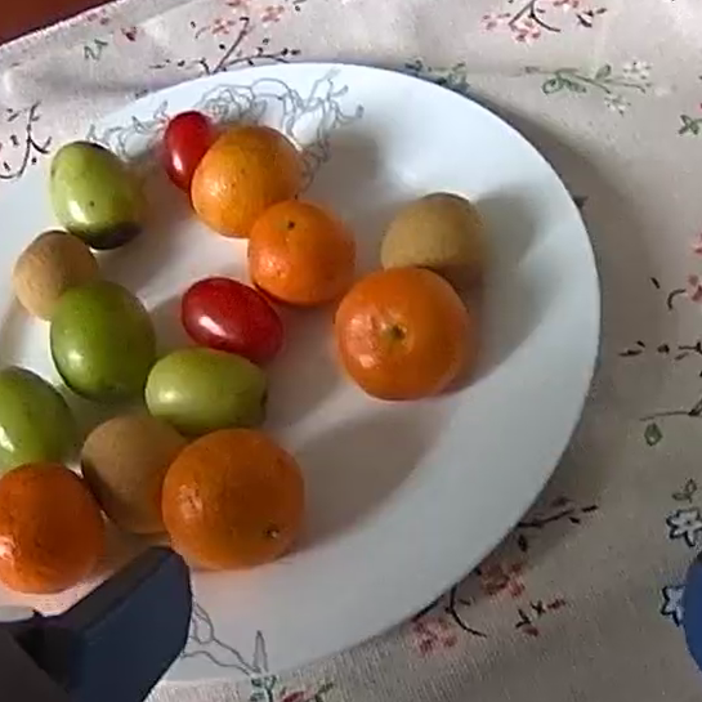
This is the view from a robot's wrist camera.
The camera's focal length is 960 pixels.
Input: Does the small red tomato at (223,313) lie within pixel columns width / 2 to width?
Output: no
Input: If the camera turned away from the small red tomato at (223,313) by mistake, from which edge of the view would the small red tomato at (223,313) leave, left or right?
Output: left
